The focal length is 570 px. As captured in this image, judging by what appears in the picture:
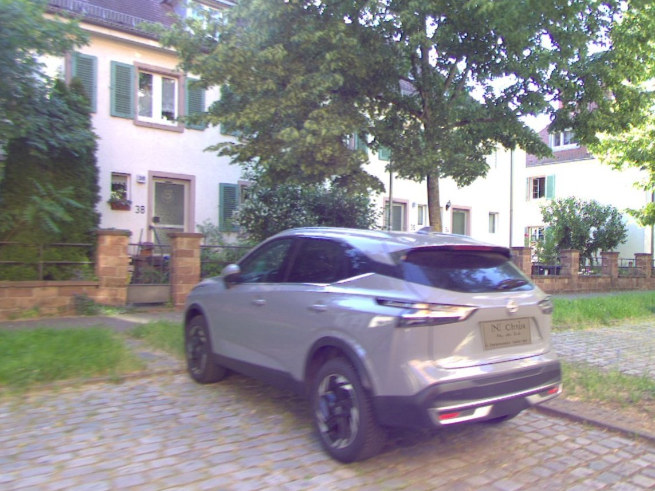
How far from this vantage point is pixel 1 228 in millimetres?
10094

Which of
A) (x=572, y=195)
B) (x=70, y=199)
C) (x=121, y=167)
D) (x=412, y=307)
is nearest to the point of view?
(x=412, y=307)

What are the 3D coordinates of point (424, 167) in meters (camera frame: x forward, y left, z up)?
(10.38, -1.80, 1.39)

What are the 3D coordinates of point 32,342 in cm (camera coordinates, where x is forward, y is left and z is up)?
(692, 338, -109)

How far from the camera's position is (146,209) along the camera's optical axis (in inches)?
612

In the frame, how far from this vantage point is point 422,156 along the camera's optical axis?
8.94m

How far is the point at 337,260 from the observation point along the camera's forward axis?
4.42 metres

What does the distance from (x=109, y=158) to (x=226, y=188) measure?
3161 mm

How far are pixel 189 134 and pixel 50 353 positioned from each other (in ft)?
35.8

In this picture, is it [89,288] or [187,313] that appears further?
[89,288]

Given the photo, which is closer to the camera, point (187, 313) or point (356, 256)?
point (356, 256)

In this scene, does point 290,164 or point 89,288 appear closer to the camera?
point 290,164

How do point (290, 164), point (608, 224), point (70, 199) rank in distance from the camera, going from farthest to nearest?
point (608, 224)
point (70, 199)
point (290, 164)

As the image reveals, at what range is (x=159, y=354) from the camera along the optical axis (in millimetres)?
7064

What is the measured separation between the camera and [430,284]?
3662mm

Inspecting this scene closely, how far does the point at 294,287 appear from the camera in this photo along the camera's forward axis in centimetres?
462

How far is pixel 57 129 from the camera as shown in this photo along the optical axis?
1102 centimetres

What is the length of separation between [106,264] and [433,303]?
8.95m

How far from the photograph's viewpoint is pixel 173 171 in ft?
52.5

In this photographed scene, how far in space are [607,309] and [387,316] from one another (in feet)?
34.6

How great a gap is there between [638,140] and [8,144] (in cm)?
1864

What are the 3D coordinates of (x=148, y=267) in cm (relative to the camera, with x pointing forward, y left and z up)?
(1459, 439, -54)

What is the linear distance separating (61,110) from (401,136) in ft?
21.2
